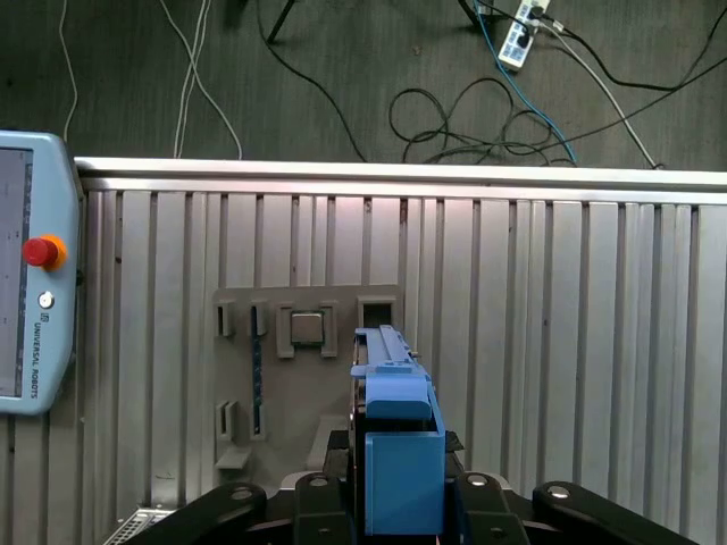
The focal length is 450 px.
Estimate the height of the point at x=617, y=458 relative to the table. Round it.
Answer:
Its height is 0 centimeters.
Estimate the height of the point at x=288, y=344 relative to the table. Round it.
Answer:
It's 2 centimeters up.
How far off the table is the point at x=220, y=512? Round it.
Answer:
It's 40 centimeters up.
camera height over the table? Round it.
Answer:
The camera is at 50 centimeters.
